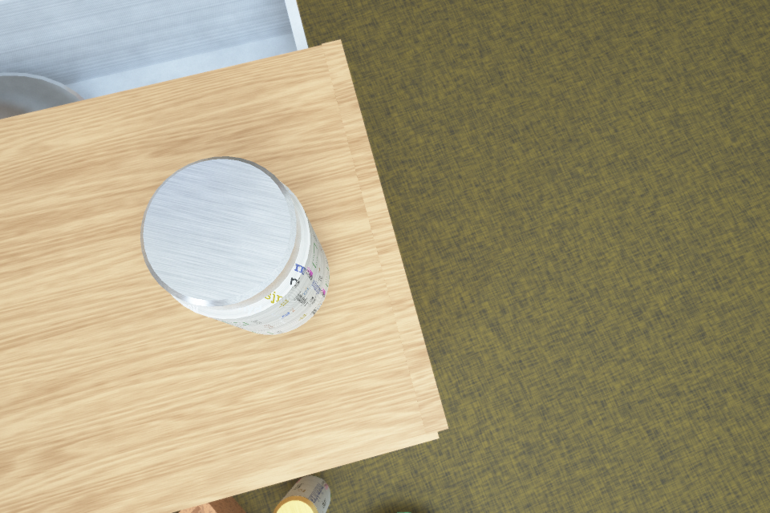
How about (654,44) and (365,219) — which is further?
(654,44)

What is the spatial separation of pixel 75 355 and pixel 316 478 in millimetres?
478

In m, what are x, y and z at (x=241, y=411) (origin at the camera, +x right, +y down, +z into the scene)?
(-0.078, 0.084, 0.286)

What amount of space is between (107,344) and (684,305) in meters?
0.755

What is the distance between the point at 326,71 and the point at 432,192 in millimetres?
487

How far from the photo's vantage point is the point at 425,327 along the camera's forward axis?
29.91 inches

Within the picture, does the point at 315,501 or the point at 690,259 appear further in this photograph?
the point at 690,259

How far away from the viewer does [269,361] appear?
0.957ft

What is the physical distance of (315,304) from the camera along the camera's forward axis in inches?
10.93

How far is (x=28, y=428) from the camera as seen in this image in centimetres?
28.4

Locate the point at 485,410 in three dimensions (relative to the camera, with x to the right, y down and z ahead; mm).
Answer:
(140, 214, 734)

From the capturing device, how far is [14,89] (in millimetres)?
454

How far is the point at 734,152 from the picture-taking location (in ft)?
2.691

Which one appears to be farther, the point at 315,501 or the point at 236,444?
the point at 315,501

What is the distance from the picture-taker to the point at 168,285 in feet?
0.637

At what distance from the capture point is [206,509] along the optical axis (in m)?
0.636

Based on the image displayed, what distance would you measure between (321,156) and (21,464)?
233mm
